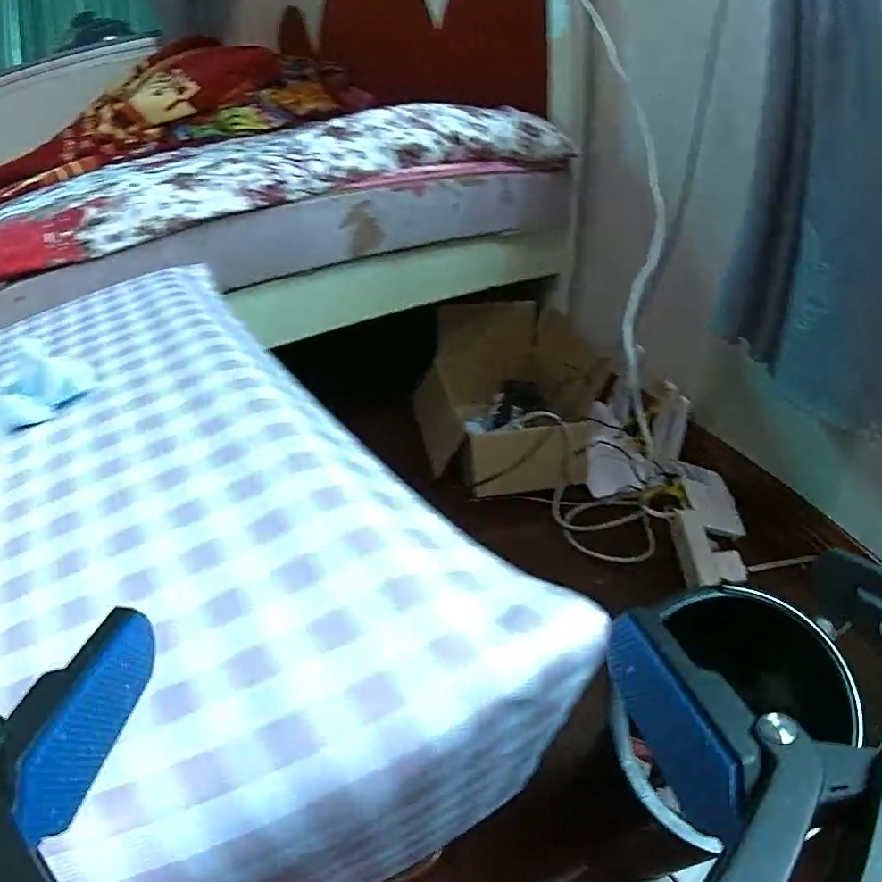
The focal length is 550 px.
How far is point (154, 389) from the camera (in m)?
0.32
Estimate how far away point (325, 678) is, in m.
0.16
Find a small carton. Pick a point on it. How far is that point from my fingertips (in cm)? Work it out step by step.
Where the fingertips would meet: pixel (373, 599), depth ≈ 13.1 cm
Small carton: pixel (488, 345), depth ≈ 98.9 cm
Forward = object depth - fingertip depth = 98.9 - 13.1 = 85.8 cm
Right of the fingertips ≈ 21.2 cm
Down from the fingertips ≈ -24.0 cm
Total distance = √(forward² + right² + down²) = √(85.8² + 21.2² + (-24.0)²) = 91.6 cm
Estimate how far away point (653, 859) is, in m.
0.31
